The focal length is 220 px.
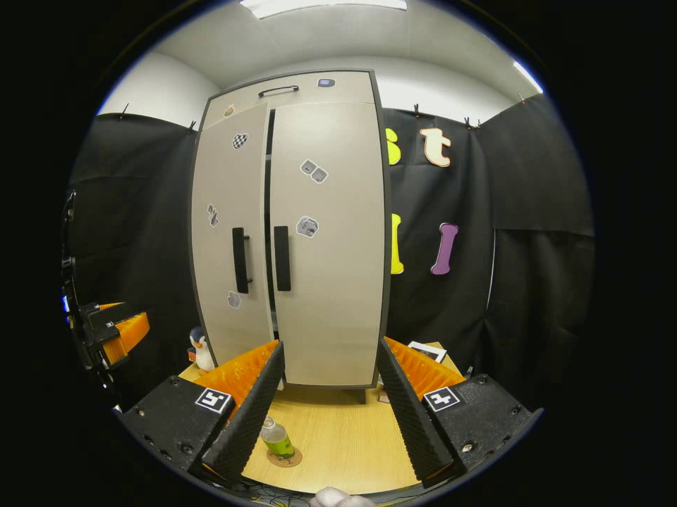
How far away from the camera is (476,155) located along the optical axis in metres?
0.94

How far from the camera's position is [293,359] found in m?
0.47

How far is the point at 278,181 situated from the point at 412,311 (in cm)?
94.9

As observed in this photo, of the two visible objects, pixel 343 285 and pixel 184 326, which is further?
pixel 184 326

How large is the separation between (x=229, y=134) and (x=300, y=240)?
14.96 inches

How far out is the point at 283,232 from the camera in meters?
0.42

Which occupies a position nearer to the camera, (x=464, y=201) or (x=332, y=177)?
(x=332, y=177)

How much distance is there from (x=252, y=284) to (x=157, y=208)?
875mm

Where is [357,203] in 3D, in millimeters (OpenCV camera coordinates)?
(39, -118, 427)

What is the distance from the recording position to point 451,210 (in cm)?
98.3

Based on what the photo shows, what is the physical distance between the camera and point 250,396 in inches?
2.78

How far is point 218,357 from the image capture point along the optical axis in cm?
47.9

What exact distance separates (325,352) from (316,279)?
213 millimetres

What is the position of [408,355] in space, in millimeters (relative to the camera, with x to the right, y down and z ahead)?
(46, 72, 114)

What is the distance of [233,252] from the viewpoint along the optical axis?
421mm

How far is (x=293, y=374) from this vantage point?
1.558 ft

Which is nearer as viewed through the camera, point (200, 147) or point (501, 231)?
point (200, 147)
